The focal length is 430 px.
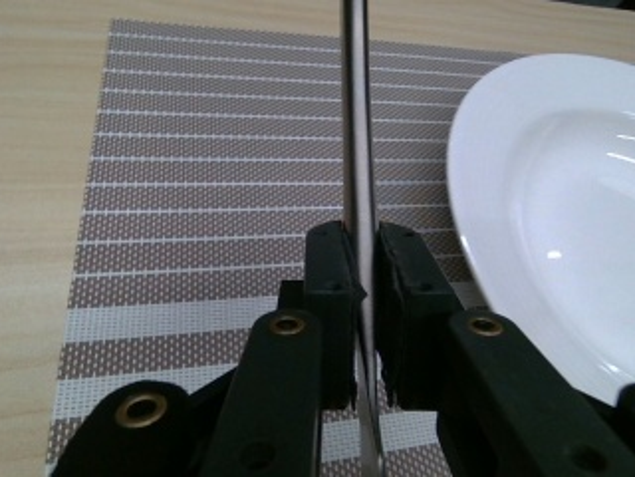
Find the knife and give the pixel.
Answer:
[358, 150]

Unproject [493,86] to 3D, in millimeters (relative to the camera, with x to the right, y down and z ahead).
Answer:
(78, -68, 190)

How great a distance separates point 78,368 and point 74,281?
0.030 meters

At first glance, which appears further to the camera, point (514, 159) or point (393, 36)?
point (393, 36)

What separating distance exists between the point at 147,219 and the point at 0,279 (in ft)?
0.163

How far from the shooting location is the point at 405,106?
0.224 m

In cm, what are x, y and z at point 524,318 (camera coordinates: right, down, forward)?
(6.6, 2.6, 13.6)

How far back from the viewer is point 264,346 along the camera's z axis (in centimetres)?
6.7

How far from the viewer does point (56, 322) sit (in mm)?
139

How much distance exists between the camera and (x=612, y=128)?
0.700ft

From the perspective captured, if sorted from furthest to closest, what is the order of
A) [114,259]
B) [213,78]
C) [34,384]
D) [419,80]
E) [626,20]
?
1. [626,20]
2. [419,80]
3. [213,78]
4. [114,259]
5. [34,384]

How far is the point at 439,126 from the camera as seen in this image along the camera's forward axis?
0.221 m

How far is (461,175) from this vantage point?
0.158 m

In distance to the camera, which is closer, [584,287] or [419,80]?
[584,287]

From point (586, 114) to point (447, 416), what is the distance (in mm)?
195

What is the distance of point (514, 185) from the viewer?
0.184m

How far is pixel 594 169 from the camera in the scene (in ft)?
0.698
